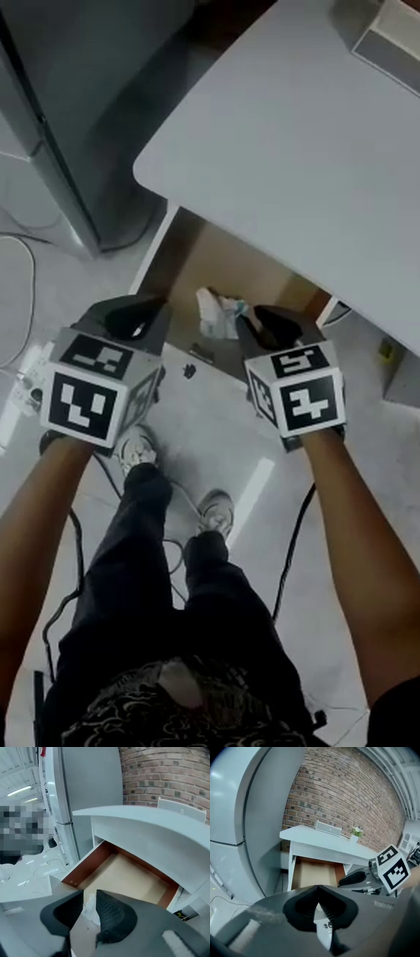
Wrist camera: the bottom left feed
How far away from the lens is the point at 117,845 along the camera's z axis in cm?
18.1

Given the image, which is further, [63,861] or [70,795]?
[63,861]

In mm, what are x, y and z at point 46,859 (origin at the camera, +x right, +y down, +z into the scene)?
(-1116, 132, 1057)

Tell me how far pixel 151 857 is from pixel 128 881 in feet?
0.533

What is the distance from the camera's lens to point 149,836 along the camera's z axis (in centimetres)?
10.8

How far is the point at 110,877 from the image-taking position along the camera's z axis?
0.280 meters

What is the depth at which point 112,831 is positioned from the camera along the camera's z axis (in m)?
0.175

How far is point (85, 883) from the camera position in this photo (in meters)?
0.293

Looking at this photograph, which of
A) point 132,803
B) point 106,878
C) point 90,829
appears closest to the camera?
point 106,878

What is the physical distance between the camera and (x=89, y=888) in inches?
10.69

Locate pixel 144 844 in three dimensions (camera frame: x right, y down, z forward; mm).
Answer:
(70, -13, 122)

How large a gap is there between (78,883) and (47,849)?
5.531 feet

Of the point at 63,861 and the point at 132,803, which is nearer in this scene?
the point at 132,803

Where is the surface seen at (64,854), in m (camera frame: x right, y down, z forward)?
(-0.578, 0.033, 0.891)

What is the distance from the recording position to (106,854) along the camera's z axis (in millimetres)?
331

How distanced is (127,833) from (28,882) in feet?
4.319

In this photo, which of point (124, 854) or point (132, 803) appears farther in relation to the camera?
point (132, 803)

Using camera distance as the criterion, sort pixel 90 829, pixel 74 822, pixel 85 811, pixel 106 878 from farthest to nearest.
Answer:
1. pixel 90 829
2. pixel 74 822
3. pixel 106 878
4. pixel 85 811

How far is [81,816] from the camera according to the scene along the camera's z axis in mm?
383

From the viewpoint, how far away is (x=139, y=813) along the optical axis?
6.1 cm

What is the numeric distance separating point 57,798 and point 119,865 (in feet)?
1.427

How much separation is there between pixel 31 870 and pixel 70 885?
4.033 feet

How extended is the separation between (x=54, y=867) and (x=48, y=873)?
0.148 meters
